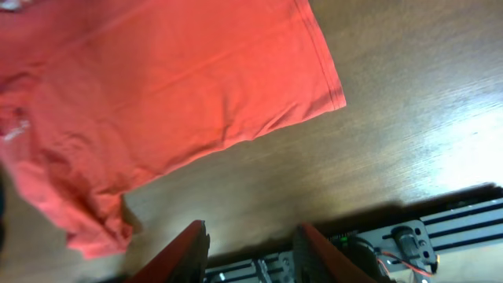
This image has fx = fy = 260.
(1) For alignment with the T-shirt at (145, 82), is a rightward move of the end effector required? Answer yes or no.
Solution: No
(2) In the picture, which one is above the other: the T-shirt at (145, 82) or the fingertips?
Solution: The T-shirt at (145, 82)
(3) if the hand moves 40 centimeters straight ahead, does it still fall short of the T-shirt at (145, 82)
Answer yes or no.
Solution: No
